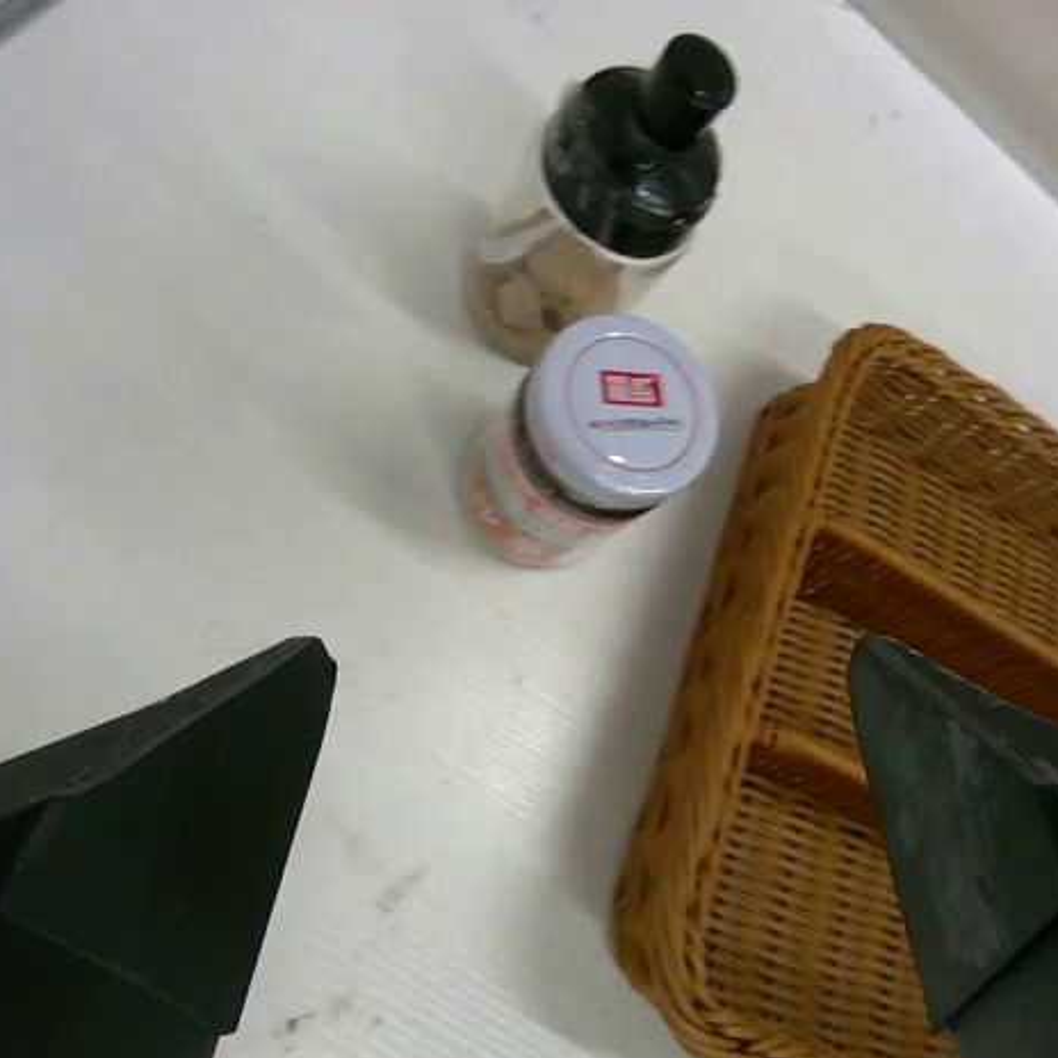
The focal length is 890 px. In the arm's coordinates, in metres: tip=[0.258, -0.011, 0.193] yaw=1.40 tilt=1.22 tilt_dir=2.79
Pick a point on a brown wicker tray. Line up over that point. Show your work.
Brown wicker tray: at (908, 507)
Spot straight below the gripper: (372, 747)
Offset right in the picture ≈ 0.240 m
Offset up in the picture ≈ 0.120 m
Picture right, in the arm's axes = (cos(yaw), sin(yaw)) = (cos(1.40), sin(1.40)) = (0.170, 0.985)
Picture up, in the arm's axes = (-sin(yaw), cos(yaw)) = (-0.985, 0.170)
Move = offset right · picture right + offset up · picture up = 0.240 · (0.170, 0.985) + 0.120 · (-0.985, 0.170) = (-0.077, 0.257) m
New position = tip + move = (0.258, -0.011) + (-0.077, 0.257) = (0.181, 0.246) m
Distance to move = √((-0.077)² + 0.257²) = 0.268 m
Lined up before moving (within 0.02 m)? 0.268 ≥ 0.02, so no
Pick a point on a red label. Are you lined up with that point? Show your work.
Red label: at (623, 388)
Spot straight below the gripper: (372, 747)
Offset right in the picture ≈ 0.049 m
Offset up in the picture ≈ 0.101 m
Picture right, in the arm's axes = (cos(yaw), sin(yaw)) = (cos(1.40), sin(1.40)) = (0.170, 0.985)
Picture up, in the arm's axes = (-sin(yaw), cos(yaw)) = (-0.985, 0.170)
Move = offset right · picture right + offset up · picture up = 0.049 · (0.170, 0.985) + 0.101 · (-0.985, 0.170) = (-0.091, 0.065) m
New position = tip + move = (0.258, -0.011) + (-0.091, 0.065) = (0.167, 0.054) m
Distance to move = √((-0.091)² + 0.065²) = 0.112 m
Lined up (within 0.02 m)? 0.112 ≥ 0.02, so no
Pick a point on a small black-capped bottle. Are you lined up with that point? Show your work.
Small black-capped bottle: at (614, 192)
Spot straight below the gripper: (372, 747)
Offset right in the picture ≈ 0.040 m
Offset up in the picture ≈ 0.161 m
Picture right, in the arm's axes = (cos(yaw), sin(yaw)) = (cos(1.40), sin(1.40)) = (0.170, 0.985)
Picture up, in the arm's axes = (-sin(yaw), cos(yaw)) = (-0.985, 0.170)
Move = offset right · picture right + offset up · picture up = 0.040 · (0.170, 0.985) + 0.161 · (-0.985, 0.170) = (-0.152, 0.067) m
New position = tip + move = (0.258, -0.011) + (-0.152, 0.067) = (0.106, 0.056) m
Distance to move = √((-0.152)² + 0.067²) = 0.166 m
Lined up (within 0.02 m)? 0.166 ≥ 0.02, so no
